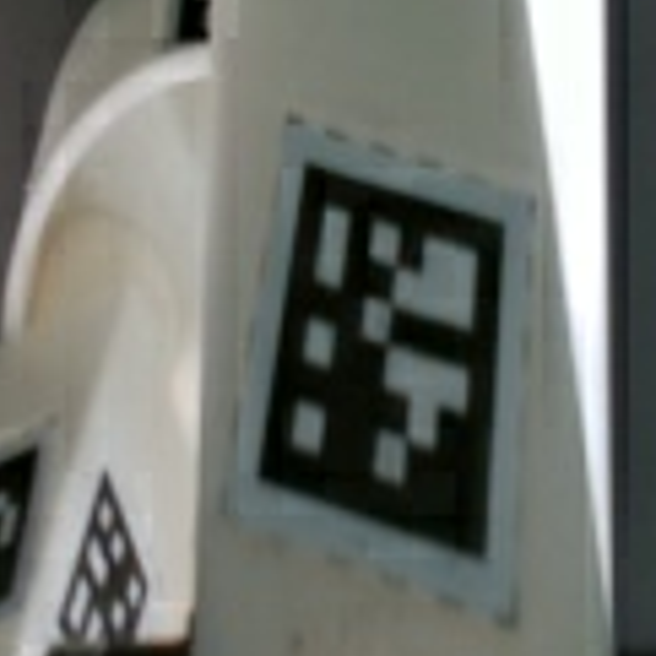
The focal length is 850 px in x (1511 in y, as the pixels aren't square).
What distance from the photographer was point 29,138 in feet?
0.646

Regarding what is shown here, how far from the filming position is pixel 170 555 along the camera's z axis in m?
0.184

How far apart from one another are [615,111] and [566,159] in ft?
0.131

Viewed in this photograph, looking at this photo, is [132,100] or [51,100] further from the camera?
[51,100]

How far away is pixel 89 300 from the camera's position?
0.180 m

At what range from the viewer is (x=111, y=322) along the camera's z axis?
0.573ft

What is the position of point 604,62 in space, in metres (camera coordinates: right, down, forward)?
(0.053, -0.028, 0.161)

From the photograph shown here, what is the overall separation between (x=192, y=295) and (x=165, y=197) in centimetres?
1.6

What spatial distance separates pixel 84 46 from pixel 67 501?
5.8cm

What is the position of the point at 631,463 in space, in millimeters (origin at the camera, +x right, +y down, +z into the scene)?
(85, 21, 242)

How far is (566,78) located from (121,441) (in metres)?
0.096

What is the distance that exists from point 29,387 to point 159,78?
44 mm

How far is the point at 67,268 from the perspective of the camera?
0.616ft

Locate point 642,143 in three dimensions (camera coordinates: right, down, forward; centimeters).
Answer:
(7.6, -2.5, 20.6)

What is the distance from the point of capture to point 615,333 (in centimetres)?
22.4

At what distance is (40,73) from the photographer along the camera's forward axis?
0.191m

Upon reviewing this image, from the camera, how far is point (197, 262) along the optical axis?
202mm

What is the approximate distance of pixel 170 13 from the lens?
0.167 metres

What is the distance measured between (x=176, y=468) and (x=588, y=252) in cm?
9.1
